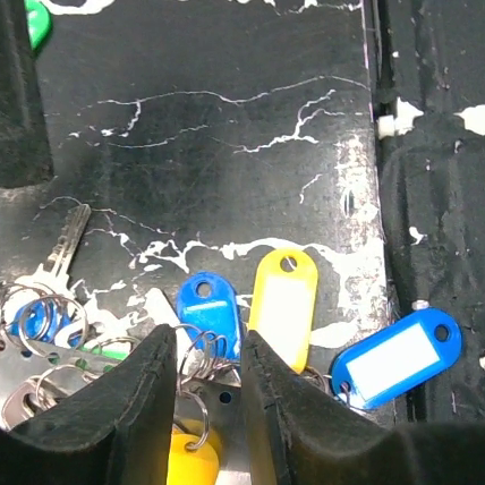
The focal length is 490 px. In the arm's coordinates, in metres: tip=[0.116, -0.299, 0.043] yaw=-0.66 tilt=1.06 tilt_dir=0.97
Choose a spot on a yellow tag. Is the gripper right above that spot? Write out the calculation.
Yellow tag: pixel (284, 286)
Where the gripper would land: (214, 339)
Offset right in the image ≈ 0.025 m
Offset up in the image ≈ 0.018 m
Image right, in the arm's axes = (cos(yaw), sin(yaw)) = (cos(-0.66), sin(-0.66)) = (0.790, -0.613)
Image up, in the arm's axes = (-sin(yaw), cos(yaw)) = (0.613, 0.790)
Move = offset right * image right + offset up * image up = 0.025 * (0.790, -0.613) + 0.018 * (0.613, 0.790) = (0.031, -0.001) m
Target = tip + move = (0.116, -0.299) + (0.031, -0.001) = (0.147, -0.300) m
Length of the move = sqrt(0.031^2 + (-0.001)^2) = 0.031 m
Lined up (within 0.02 m)? 0.031 >= 0.02, so no
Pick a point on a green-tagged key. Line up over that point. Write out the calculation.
Green-tagged key: pixel (41, 23)
Where the gripper would land: (214, 339)
Offset right in the image ≈ -0.075 m
Offset up in the image ≈ 0.132 m
Image right, in the arm's axes = (cos(yaw), sin(yaw)) = (cos(-0.66), sin(-0.66)) = (0.790, -0.613)
Image up, in the arm's axes = (-sin(yaw), cos(yaw)) = (0.613, 0.790)
Move = offset right * image right + offset up * image up = -0.075 * (0.790, -0.613) + 0.132 * (0.613, 0.790) = (0.022, 0.150) m
Target = tip + move = (0.116, -0.299) + (0.022, 0.150) = (0.138, -0.149) m
Length of the move = sqrt(0.022^2 + 0.150^2) = 0.152 m
Lined up already (within 0.02 m)? 0.152 >= 0.02, so no
